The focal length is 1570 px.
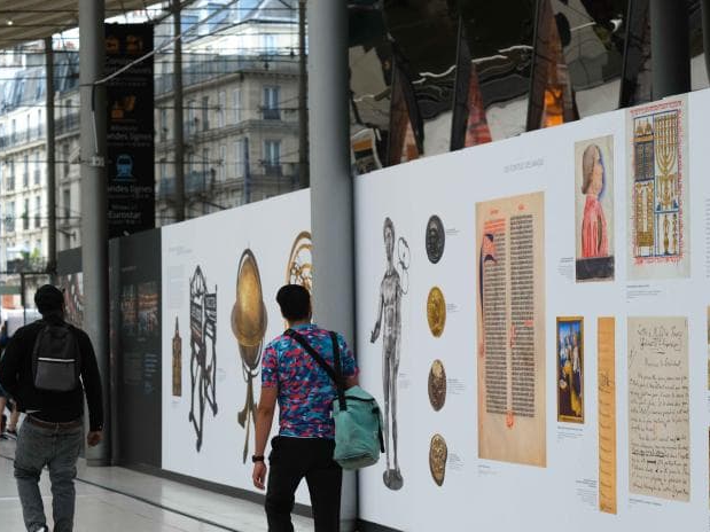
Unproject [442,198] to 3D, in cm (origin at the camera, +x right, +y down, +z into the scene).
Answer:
(56, -43, 1002)

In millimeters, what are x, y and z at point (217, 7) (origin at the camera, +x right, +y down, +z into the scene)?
(-3262, -6130, 37189)

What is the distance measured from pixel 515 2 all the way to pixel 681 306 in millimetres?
7452

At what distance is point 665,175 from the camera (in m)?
7.62

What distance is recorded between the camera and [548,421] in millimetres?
8632

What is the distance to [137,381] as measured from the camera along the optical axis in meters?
18.1

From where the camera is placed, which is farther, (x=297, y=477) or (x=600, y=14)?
(x=600, y=14)

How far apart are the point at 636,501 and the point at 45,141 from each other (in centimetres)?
3672

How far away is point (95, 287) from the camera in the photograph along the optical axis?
749 inches

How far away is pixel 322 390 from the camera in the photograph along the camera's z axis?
754 centimetres

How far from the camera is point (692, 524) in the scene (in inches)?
288

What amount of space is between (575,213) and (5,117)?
38.6 meters

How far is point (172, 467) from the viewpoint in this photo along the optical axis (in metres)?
16.5

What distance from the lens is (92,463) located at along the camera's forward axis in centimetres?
1894

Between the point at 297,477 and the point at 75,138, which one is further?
the point at 75,138

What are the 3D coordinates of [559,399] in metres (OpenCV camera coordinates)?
(1.11, 0.73, 8.53)

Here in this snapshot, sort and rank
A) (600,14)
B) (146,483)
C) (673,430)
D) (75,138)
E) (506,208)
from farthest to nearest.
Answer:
(75,138) → (146,483) → (600,14) → (506,208) → (673,430)

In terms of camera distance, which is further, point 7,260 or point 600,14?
point 7,260

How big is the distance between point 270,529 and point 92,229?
12078 millimetres

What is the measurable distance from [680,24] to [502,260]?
8.79ft

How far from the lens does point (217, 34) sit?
121 feet

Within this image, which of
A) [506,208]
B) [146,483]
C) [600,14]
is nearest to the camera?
[506,208]

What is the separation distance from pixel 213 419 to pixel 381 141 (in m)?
4.13
